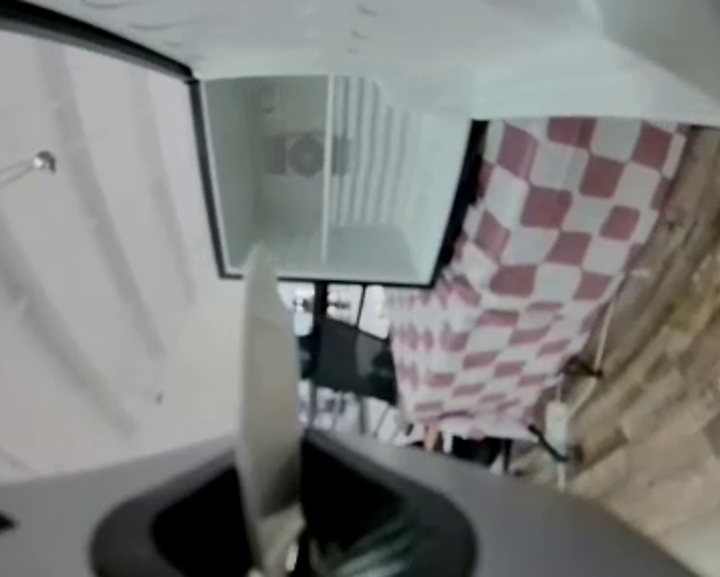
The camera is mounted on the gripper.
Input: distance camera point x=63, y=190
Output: ~1.89 metres
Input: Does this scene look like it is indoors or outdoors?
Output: Indoors
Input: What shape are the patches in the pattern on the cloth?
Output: Roughly square
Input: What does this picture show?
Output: A close-up camera view shows a gripper in front of a pale open compartment with a divider, beside a red and white checked cloth.
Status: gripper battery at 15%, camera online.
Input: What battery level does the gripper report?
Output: The gripper battery is at 15%.
